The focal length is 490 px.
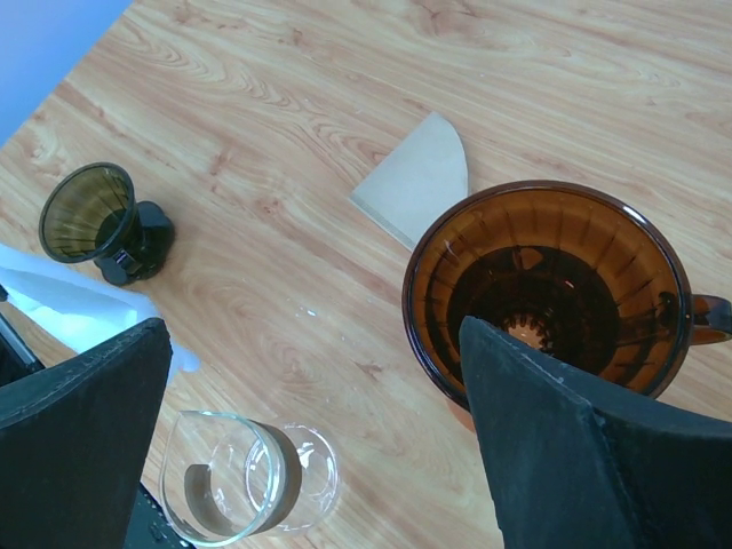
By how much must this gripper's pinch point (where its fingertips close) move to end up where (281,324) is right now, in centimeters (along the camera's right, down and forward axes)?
(-5.6, 2.8, 29.6)

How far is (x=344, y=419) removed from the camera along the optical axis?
0.40 m

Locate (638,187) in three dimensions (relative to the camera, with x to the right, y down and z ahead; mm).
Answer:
(223, -72, 425)

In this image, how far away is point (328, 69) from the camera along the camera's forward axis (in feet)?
1.78

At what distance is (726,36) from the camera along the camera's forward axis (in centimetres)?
45.8

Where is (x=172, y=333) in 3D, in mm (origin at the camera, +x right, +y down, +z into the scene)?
(-193, 59, 471)

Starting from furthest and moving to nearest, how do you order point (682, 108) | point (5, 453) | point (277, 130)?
point (277, 130) > point (682, 108) > point (5, 453)

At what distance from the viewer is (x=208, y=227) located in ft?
1.64

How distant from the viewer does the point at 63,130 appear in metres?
0.60

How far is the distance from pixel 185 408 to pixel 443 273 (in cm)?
30.9

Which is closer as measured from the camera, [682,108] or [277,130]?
[682,108]

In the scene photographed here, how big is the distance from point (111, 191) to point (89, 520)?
44.5cm

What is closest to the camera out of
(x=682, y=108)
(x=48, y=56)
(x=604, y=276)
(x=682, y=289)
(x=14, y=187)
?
(x=682, y=289)

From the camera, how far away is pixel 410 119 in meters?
0.50

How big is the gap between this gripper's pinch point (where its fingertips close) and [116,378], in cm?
5.6

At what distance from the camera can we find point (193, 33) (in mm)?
613

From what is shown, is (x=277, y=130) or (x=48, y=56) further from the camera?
(x=48, y=56)

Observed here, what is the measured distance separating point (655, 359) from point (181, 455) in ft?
1.15

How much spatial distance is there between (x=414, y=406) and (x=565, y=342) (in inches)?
6.75

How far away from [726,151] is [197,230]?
47.5 centimetres

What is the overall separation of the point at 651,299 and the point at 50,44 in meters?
0.78

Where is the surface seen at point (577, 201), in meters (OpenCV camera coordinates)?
(0.088, -0.031, 0.216)

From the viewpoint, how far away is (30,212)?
1.844ft

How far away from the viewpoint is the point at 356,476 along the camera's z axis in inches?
15.20

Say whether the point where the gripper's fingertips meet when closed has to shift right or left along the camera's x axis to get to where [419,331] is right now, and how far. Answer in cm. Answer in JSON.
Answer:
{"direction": "right", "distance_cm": 4.3}

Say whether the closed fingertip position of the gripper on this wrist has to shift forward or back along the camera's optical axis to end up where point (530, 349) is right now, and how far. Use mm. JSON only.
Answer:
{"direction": "back", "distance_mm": 31}

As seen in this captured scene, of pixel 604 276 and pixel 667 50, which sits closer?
pixel 604 276
